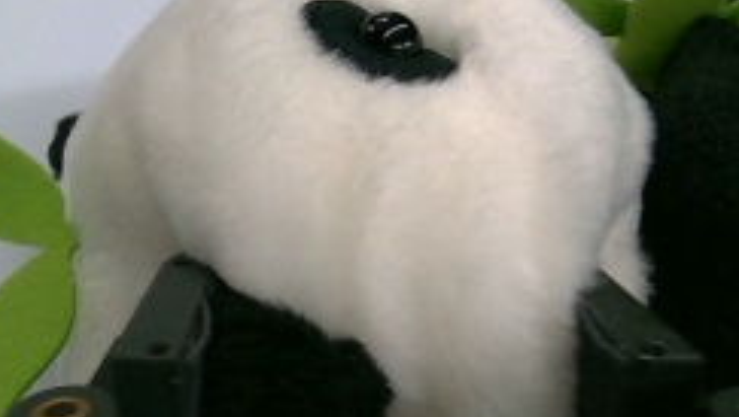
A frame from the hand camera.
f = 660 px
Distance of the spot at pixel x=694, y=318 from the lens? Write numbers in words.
Eleven centimetres.
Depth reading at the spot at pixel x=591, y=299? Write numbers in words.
Eight centimetres.
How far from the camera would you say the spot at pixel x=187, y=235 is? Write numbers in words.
Nine centimetres.
